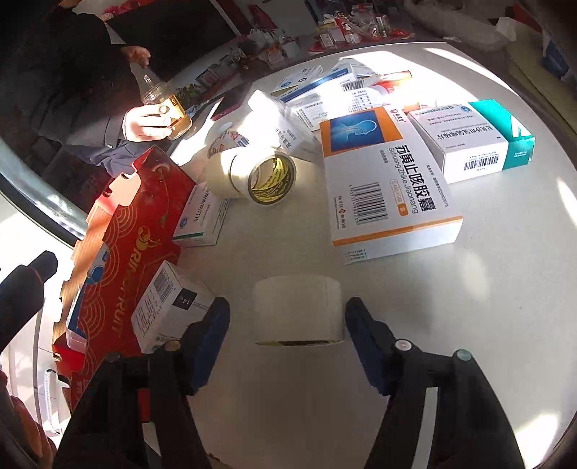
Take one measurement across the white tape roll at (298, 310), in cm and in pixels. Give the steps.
Actual span: about 4.4 cm
Opposite edges: (252, 311), (343, 309)
Apparent span = sqrt((343 - 252)^2 + (311 - 309)^2) = 91 px
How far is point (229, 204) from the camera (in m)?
0.218
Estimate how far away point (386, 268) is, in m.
0.124
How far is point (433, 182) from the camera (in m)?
0.106
